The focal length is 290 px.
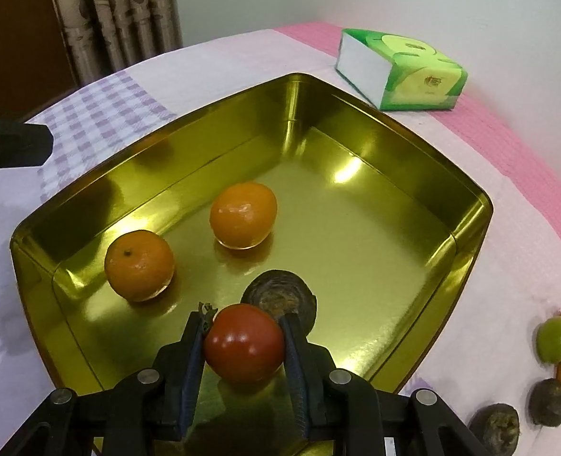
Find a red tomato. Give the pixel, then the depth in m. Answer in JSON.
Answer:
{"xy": [243, 343], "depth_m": 0.094}

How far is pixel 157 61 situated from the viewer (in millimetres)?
317

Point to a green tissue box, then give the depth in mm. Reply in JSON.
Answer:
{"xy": [403, 69], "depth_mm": 237}

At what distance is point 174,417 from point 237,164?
0.574 ft

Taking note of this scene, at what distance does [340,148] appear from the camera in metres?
0.226

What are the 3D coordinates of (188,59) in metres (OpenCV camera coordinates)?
(-0.109, -0.217, 0.317)

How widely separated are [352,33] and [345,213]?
0.222 metres

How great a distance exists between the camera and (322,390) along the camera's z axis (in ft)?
0.237

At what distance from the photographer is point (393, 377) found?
0.103 m

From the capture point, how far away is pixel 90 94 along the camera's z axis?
26.9cm

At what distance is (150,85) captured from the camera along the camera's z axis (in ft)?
0.905

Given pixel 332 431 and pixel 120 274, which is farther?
pixel 120 274

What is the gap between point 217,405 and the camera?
0.119 m

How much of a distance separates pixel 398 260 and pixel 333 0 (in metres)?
0.511

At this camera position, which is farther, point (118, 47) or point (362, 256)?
point (118, 47)

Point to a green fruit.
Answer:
[556,339]

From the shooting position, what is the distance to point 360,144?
213 millimetres

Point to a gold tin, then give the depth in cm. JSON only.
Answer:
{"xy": [407, 255], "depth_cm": 17.7}

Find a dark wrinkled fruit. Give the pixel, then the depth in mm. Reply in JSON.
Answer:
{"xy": [279, 296], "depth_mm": 131}

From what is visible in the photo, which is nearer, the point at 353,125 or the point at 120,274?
the point at 120,274

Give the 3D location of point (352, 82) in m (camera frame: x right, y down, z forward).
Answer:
(0.086, -0.166, 0.300)
